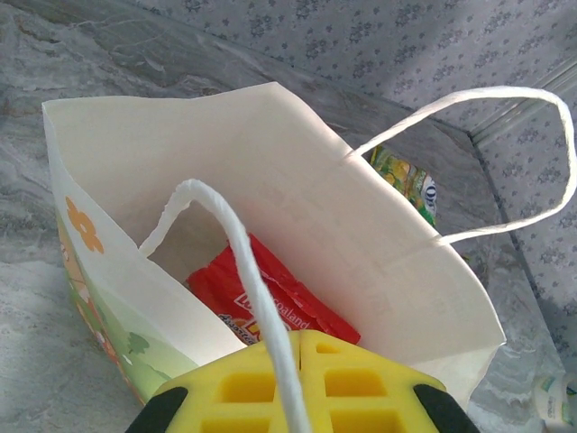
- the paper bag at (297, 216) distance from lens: 0.263 m.
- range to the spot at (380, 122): 0.732 m.
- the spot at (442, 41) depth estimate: 0.690 m.
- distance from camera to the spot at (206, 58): 0.567 m.
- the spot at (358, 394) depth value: 0.071 m.
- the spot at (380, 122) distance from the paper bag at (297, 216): 0.539 m.
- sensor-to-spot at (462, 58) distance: 0.734 m.
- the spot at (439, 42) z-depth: 0.694 m.
